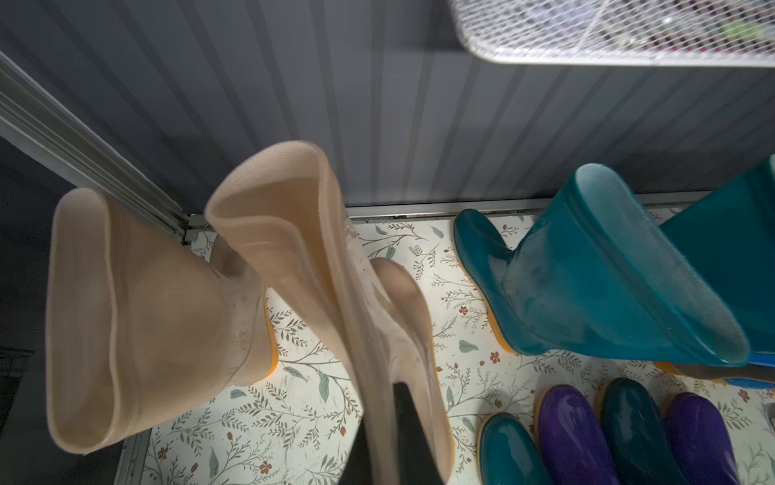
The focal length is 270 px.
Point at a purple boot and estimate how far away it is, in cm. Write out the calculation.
Location: (571, 440)
Opposite edges: (542, 452), (601, 430)
Size in pixels = √((601 − 542)² + (452 − 430)²) = 63 px
Physical size ≈ 8.2 cm
Depth = focal length × physical size ÷ size in pixels = 270 × 8.2 ÷ 63 = 35.1 cm
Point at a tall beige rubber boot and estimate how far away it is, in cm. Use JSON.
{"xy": [160, 332], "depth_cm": 20.6}
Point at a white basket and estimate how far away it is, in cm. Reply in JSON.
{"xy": [604, 32], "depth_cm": 16.1}
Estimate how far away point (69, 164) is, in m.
0.339
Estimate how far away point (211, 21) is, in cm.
25.0
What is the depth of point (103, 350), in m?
0.168
